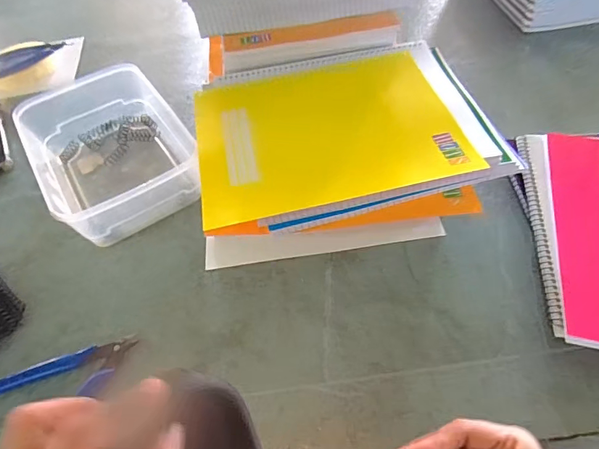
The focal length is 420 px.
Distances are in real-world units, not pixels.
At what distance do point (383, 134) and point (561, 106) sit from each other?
0.30 meters

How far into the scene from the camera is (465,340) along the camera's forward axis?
36.0 cm

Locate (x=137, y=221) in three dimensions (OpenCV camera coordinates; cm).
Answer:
(-17.5, -0.3, 45.7)

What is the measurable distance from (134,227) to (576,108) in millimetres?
563

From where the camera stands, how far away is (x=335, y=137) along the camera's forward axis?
0.42 m

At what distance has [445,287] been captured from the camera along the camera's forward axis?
393 mm

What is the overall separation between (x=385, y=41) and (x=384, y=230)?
234 millimetres

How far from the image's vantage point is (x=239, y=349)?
376 mm

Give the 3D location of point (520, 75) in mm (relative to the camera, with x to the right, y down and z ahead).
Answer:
(319, -215, 601)

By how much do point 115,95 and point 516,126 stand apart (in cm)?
53.3

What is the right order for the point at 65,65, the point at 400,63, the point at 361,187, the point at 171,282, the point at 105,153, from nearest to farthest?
the point at 361,187
the point at 171,282
the point at 400,63
the point at 105,153
the point at 65,65

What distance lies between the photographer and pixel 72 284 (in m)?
0.43

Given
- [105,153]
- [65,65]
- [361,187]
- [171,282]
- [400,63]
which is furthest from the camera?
[65,65]

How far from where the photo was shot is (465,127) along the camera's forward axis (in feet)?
1.30

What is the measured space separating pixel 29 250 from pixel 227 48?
314 millimetres

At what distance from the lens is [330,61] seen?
1.624 ft

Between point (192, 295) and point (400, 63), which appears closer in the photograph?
point (192, 295)

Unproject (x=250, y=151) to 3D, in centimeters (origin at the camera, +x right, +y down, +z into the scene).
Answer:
(-4.7, -7.1, 41.0)

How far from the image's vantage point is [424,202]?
0.38m

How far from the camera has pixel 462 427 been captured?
0.877ft

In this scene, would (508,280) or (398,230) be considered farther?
(398,230)

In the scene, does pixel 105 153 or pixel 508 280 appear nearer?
pixel 508 280

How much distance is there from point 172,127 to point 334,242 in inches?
10.81
